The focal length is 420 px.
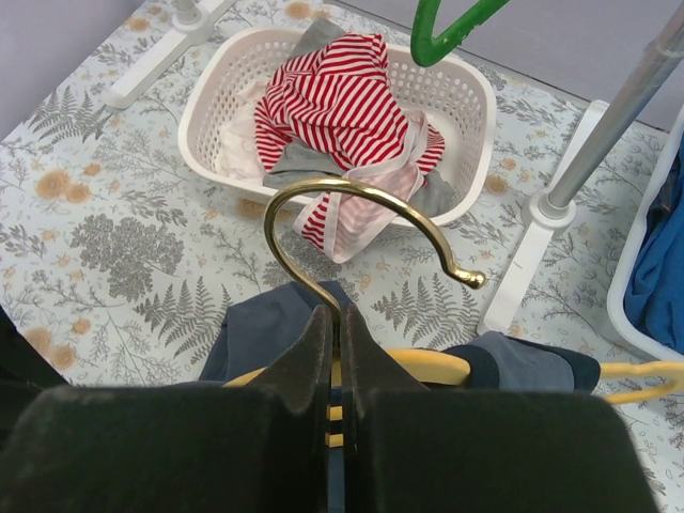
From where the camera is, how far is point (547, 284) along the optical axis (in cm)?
49.9

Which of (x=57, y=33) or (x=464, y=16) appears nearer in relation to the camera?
(x=464, y=16)

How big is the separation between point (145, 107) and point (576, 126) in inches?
24.20

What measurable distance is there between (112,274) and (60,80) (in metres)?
0.361

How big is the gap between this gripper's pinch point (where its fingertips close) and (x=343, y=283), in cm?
35.7

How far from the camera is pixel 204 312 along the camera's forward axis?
500mm

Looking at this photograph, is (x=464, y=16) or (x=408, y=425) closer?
(x=408, y=425)

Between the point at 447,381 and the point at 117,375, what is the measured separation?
17.19 inches

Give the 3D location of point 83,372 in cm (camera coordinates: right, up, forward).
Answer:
(-29.9, -12.9, 48.0)

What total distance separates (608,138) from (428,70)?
0.241 metres

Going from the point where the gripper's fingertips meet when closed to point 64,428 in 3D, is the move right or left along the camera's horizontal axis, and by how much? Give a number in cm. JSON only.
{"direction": "left", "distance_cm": 2.0}

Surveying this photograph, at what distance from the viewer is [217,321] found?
1.628ft

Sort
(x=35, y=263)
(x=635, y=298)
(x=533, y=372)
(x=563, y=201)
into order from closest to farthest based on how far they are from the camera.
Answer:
(x=533, y=372) < (x=635, y=298) < (x=563, y=201) < (x=35, y=263)

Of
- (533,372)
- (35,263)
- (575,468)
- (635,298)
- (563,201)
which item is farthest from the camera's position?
(35,263)

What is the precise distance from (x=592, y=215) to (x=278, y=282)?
0.405 m

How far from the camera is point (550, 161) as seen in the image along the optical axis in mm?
558

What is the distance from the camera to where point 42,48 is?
61.3cm

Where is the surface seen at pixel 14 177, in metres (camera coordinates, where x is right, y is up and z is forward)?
(-0.455, 0.116, 0.576)

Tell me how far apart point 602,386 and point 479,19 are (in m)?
0.422

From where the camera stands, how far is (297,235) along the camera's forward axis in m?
0.531

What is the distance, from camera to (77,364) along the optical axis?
48.3 centimetres

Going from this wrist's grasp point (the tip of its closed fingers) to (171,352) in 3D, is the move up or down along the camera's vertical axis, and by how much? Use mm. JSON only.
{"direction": "down", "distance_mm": 86}

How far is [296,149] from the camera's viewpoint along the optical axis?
486mm

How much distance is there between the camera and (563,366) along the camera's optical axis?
0.198m

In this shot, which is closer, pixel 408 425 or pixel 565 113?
pixel 408 425

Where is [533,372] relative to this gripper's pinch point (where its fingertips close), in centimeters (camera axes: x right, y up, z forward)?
(8.8, -3.1, 4.0)

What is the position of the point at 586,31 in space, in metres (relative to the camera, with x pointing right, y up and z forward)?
(0.315, 0.297, 0.536)
